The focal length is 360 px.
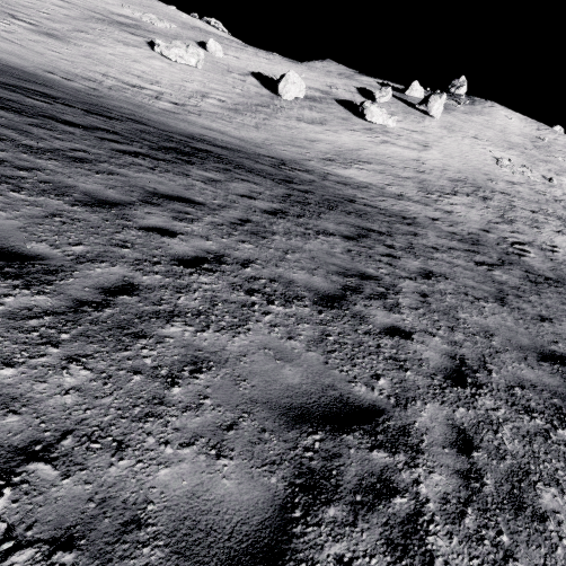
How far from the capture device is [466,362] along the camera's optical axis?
5416mm

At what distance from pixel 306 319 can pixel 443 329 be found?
2.83 m

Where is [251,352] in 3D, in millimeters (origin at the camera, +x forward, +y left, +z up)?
(3963, 330, -754)

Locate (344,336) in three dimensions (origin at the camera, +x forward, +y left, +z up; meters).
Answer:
(4.91, -0.85, -0.73)

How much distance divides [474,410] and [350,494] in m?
2.39

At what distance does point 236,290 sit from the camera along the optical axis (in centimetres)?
506

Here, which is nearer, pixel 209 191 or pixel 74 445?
pixel 74 445

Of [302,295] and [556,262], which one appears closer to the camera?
[302,295]

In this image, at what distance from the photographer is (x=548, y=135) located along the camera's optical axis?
53.0 meters

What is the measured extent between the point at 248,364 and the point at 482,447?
2.66 metres

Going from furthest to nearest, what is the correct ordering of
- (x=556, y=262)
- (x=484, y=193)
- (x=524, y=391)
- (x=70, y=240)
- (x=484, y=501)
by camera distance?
1. (x=484, y=193)
2. (x=556, y=262)
3. (x=524, y=391)
4. (x=70, y=240)
5. (x=484, y=501)

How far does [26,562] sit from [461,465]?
11.3 feet

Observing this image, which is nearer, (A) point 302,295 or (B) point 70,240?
(B) point 70,240

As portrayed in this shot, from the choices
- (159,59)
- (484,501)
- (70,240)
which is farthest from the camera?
(159,59)

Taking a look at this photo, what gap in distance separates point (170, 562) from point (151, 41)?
37.8m

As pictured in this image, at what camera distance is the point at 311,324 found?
16.1 ft

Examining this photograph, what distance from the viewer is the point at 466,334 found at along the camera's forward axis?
6394 mm

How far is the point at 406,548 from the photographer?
8.40ft

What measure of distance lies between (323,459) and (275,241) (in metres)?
4.94

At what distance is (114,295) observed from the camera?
4054 mm

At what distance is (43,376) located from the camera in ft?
9.45

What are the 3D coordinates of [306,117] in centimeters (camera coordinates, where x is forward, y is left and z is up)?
(2785, -185, 1281)

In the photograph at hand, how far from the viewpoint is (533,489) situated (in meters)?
3.48
